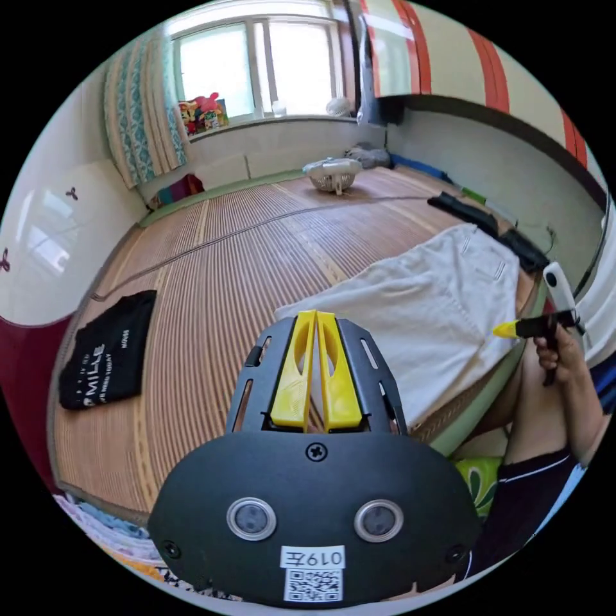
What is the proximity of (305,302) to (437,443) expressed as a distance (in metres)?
0.395

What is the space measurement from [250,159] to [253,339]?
6.800 ft

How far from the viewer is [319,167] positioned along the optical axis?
0.879 meters

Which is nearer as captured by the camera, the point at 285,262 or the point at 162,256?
the point at 285,262

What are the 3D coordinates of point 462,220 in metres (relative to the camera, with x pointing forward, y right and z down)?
(0.740, 0.871, -0.531)

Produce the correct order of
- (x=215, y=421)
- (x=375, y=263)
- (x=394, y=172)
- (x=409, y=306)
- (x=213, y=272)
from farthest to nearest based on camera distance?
(x=394, y=172) → (x=213, y=272) → (x=375, y=263) → (x=409, y=306) → (x=215, y=421)

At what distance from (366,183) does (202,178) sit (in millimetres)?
1648

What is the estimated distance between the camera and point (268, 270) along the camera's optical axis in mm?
512

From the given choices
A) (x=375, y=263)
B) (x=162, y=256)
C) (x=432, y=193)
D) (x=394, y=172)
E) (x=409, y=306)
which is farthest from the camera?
(x=394, y=172)

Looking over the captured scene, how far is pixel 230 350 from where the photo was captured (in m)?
0.362

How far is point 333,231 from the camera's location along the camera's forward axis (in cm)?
63.9

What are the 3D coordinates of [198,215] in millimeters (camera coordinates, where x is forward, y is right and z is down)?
(958, -749, -640)

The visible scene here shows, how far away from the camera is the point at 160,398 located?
0.287 metres

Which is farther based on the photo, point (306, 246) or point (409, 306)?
point (306, 246)

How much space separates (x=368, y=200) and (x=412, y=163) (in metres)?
1.434

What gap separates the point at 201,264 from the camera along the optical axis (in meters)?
0.587

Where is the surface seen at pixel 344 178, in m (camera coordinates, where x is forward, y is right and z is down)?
(0.960, 0.214, -0.861)

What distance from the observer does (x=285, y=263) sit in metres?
0.527

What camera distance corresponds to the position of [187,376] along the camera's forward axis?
324 millimetres

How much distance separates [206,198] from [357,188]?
49.84 inches

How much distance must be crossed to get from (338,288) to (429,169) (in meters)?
2.075

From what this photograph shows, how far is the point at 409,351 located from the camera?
0.314 meters

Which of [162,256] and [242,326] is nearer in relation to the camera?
[242,326]
